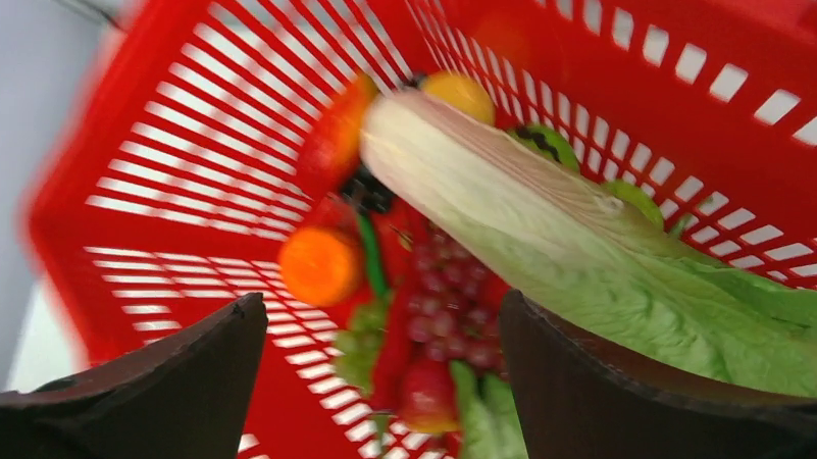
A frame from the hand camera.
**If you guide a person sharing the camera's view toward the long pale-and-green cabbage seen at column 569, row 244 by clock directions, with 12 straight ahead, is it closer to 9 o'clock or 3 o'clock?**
3 o'clock

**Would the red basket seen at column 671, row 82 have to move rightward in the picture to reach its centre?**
no

